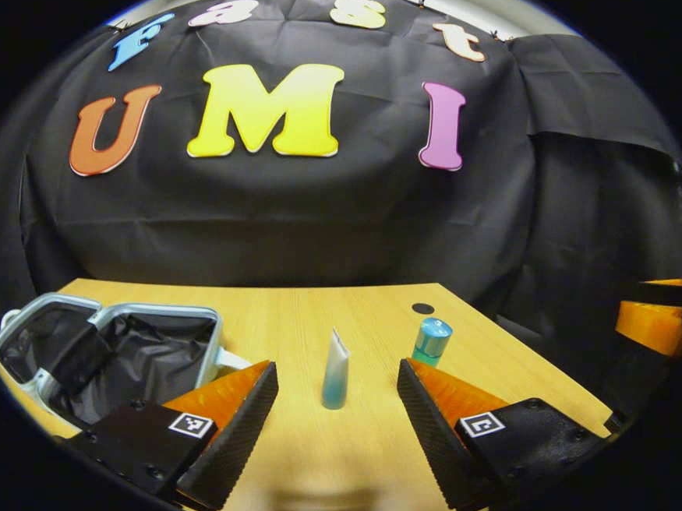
Query: Pixel 237,241 — depth?
Result: 56 cm
Query: From where this photo was taken, how far away is the teal cylindrical bottle at 431,341?
Result: 23 cm
Query: What's the z-distance of pixel 488,163 from the camera?
Result: 62 cm
